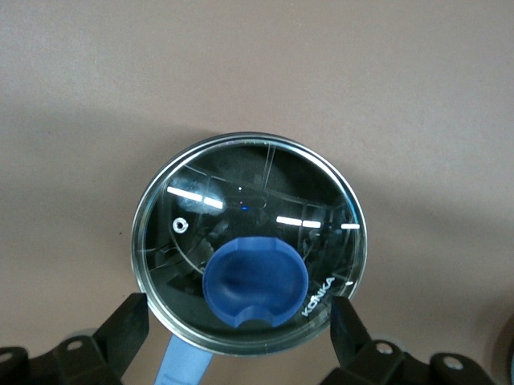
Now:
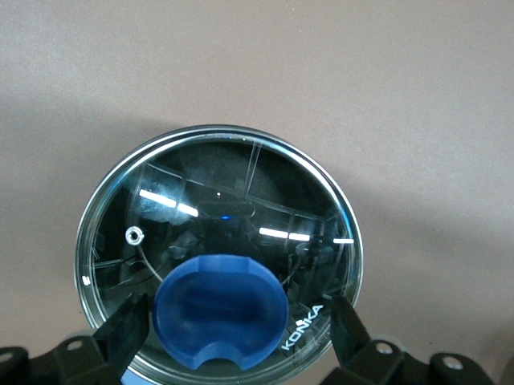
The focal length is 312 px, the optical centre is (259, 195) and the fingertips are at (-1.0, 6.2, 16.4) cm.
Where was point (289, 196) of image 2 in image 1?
[302, 188]
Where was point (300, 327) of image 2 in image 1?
[316, 296]
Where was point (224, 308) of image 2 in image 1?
[257, 279]
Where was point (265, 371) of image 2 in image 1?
[287, 336]
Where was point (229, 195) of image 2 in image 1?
[249, 189]
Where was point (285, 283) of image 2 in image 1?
[304, 260]
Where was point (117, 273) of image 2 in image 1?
[153, 259]
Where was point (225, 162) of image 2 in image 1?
[244, 161]
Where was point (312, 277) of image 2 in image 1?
[324, 256]
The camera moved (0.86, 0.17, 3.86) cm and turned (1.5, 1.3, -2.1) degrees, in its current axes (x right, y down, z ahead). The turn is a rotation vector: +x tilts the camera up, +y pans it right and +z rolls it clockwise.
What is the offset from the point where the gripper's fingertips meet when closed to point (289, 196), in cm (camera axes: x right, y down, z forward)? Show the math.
In image 1: (302, 188)
Lens distortion: small
Corrected for the turn = (302, 188) rotated by (-1.5, -1.3, 2.1) degrees = (295, 198)
Disparity in x = 295 - 289 = 6 px, too small to triangulate
Depth by eye: about 21.0 cm
Right of the camera = (x - centre x) * depth / focal length = (289 - 259) * 21.0 / 312 = 2.0 cm
Down from the camera = (y - centre y) * depth / focal length = (196 - 195) * 21.0 / 312 = 0.1 cm
Offset = (right, down, depth) - fingertips = (2.0, 0.1, 21.0) - (-1.0, 6.2, 16.4) = (3.0, -6.1, 4.6) cm
Between the fingers? no
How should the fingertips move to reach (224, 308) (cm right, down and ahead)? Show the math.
In image 1: (257, 279)
Lens distortion: small
Corrected for the turn = (257, 279) rotated by (-1.5, -1.3, 2.1) degrees = (247, 288)
Disparity in x = 247 - 224 = 23 px
Pixels from centre = 247 - 259 = -12 px
Depth = (focal length * move right - pixels from centre * move ahead) / disparity = (312 * 0.86 - (-12) * 3.86) / 23 = (268.32 - (-46.32)) / 23 = 314.64 / 23 = 13.7 cm
Right of the camera = (x - centre x) * depth / focal length = (224 - 259) * 13.7 / 312 = -1.5 cm
Down from the camera = (y - centre y) * depth / focal length = (308 - 195) * 13.7 / 312 = 5.0 cm
Offset = (right, down, depth) - fingertips = (-1.5, 5.0, 13.7) - (-1.0, 6.2, 16.4) = (-0.5, -1.2, -2.7) cm
Between the fingers? maybe
